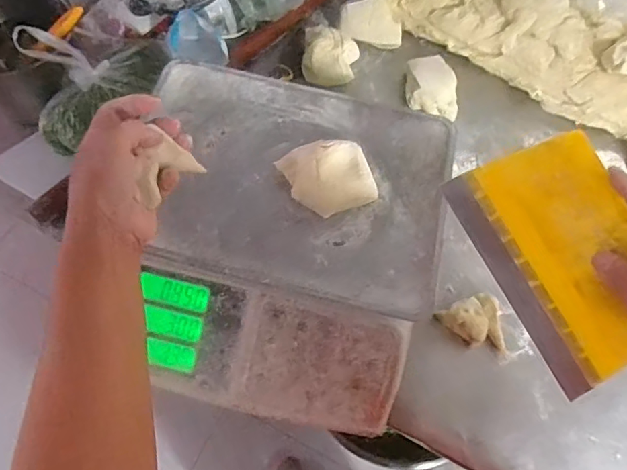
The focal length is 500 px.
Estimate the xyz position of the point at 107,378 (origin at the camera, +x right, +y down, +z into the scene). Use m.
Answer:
(-0.131, 0.091, 0.310)

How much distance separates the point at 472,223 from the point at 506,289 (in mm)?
62

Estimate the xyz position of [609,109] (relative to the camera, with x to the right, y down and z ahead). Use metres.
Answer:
(0.398, -0.169, 0.688)

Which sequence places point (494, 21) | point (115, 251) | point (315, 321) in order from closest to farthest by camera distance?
point (115, 251) → point (315, 321) → point (494, 21)

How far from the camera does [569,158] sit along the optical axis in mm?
359

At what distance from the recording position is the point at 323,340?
1.599ft

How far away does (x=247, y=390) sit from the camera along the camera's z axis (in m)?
0.497

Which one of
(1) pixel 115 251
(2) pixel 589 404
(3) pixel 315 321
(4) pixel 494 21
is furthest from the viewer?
(4) pixel 494 21

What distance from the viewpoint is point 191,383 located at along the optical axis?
50.6 cm

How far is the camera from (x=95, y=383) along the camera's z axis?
0.303 m

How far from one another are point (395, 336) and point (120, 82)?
435 mm

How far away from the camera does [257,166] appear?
52.9cm

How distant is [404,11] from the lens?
740 millimetres

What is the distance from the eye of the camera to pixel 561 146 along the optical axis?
0.361 metres

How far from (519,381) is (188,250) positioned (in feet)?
1.270

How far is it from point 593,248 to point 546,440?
0.897 feet

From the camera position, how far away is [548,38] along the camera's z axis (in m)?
0.680

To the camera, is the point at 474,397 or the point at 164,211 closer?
the point at 164,211

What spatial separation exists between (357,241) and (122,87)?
345 mm

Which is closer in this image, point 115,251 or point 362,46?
point 115,251

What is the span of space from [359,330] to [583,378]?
18.9 cm

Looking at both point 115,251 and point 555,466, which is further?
point 555,466

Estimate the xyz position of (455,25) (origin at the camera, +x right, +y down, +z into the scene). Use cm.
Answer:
(20.2, -29.8, 71.6)
